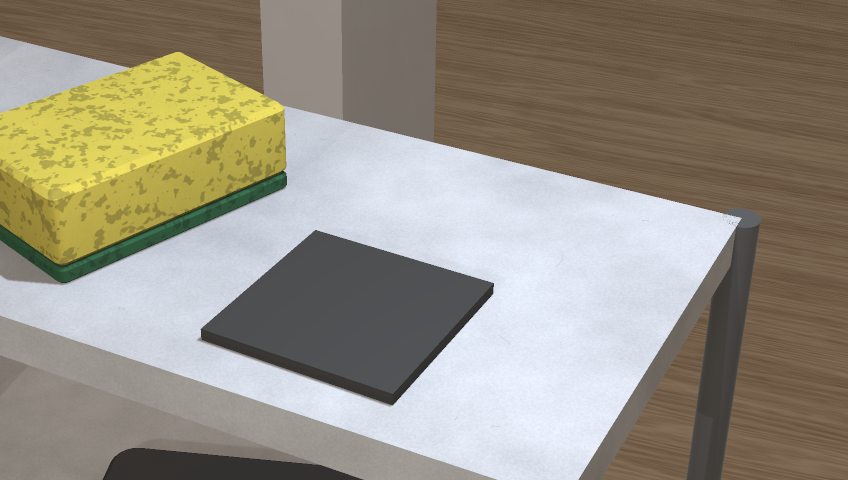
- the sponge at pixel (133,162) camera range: 19 in
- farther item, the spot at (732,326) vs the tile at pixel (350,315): the spot at (732,326)
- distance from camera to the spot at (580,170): 109 in
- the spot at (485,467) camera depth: 16 in
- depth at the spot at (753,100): 119 in
